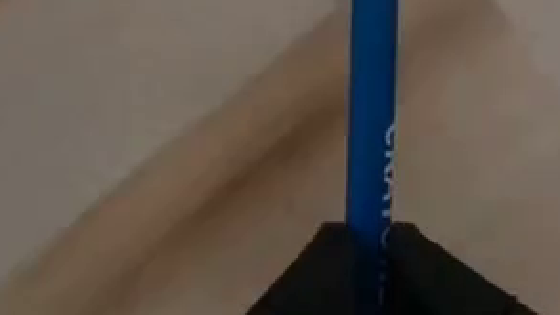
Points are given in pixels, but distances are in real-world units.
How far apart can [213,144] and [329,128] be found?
0.023 meters

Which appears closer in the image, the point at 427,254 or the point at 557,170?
the point at 427,254

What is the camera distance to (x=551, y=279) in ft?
0.410

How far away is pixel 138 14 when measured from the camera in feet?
0.392

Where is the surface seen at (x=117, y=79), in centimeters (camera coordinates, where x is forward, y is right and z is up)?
(12.1, -3.1, 1.5)

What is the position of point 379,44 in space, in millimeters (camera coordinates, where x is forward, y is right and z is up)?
(98, 16, 18)

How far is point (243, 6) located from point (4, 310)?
7.6 cm

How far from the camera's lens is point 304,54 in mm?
120

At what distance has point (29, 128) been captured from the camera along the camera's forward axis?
0.398ft

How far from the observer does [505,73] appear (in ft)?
0.397

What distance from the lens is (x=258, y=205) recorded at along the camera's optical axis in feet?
0.404

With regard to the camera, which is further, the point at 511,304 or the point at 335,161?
the point at 335,161

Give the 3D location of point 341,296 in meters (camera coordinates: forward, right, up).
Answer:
(0.076, 0.008, -0.017)

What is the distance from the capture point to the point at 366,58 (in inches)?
3.86

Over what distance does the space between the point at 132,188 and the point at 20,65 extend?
0.031 meters

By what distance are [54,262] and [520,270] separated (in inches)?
3.69

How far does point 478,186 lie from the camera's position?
0.404 feet

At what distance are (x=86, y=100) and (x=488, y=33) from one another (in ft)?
0.261

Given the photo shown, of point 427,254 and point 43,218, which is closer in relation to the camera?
point 427,254

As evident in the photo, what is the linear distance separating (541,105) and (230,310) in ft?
0.246

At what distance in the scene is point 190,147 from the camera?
0.400 ft
